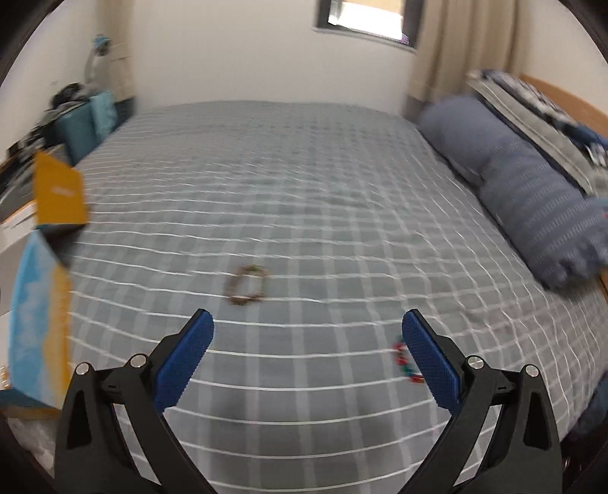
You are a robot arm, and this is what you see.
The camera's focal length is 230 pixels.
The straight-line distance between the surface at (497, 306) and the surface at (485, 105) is 0.750 metres.
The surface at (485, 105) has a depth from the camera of 0.556 metres.
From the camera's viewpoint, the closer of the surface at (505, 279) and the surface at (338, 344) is the surface at (338, 344).
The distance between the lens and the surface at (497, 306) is 0.287 metres.
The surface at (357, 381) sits 0.217 metres from the camera.
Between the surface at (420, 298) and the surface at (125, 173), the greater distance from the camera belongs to the surface at (125, 173).
